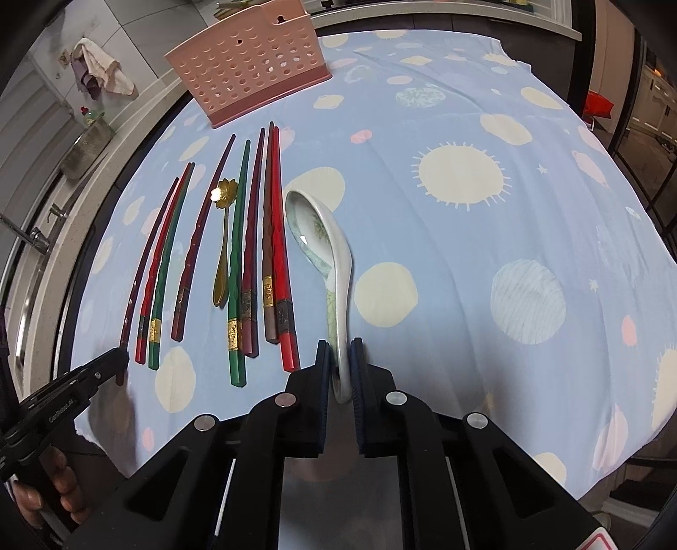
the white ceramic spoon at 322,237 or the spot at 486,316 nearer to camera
The spot at 486,316
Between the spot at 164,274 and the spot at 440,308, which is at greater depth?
The spot at 164,274
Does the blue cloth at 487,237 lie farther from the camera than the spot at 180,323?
No
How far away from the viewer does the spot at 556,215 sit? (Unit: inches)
Approximately 4.8 inches
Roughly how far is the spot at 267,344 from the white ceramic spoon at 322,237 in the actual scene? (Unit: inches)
Approximately 2.7 inches
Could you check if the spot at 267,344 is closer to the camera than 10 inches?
Yes
